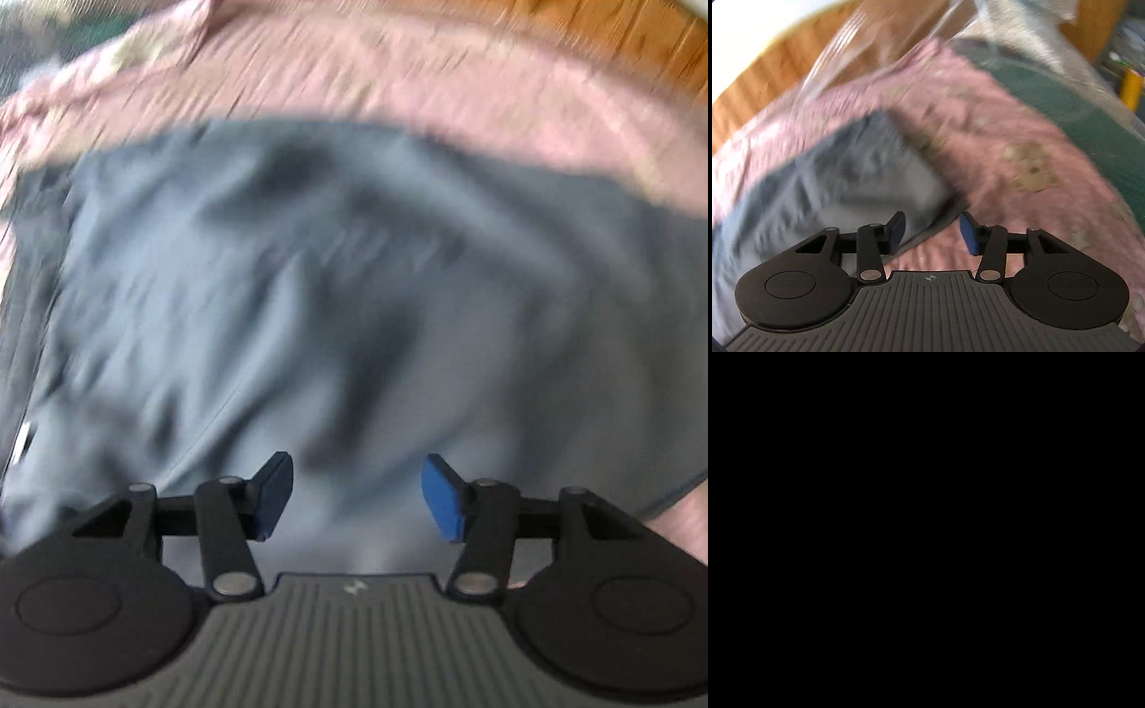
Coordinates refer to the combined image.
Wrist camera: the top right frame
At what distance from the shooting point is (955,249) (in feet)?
0.528

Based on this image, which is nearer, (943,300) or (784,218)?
(943,300)

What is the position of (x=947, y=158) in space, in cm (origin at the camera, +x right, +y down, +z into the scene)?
(1.6, -2.7, 22.6)

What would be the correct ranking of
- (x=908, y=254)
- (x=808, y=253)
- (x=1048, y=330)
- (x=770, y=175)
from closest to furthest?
(x=1048, y=330)
(x=808, y=253)
(x=908, y=254)
(x=770, y=175)

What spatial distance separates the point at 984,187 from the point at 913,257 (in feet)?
0.306

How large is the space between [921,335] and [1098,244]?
0.550 ft

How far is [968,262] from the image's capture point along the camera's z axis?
0.152 m

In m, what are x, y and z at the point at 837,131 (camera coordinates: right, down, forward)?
(-0.156, -0.084, 0.295)

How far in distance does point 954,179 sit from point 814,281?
168mm

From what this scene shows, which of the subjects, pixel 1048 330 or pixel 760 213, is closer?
pixel 1048 330

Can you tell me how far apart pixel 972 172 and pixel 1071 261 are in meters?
0.152

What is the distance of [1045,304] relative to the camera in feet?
0.144

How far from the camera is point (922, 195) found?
187mm

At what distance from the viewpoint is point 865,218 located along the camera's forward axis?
17.9 centimetres

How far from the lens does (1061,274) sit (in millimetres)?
54

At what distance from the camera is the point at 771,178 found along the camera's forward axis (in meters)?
0.266

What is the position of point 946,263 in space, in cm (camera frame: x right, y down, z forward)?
(1.1, 6.5, 15.4)

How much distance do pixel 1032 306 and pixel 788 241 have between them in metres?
0.232

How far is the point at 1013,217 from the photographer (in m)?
0.164

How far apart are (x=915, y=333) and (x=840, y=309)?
2.2cm

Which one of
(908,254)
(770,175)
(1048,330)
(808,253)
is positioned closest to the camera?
(1048,330)

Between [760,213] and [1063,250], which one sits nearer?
[1063,250]

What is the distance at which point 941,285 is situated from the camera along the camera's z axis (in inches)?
2.23
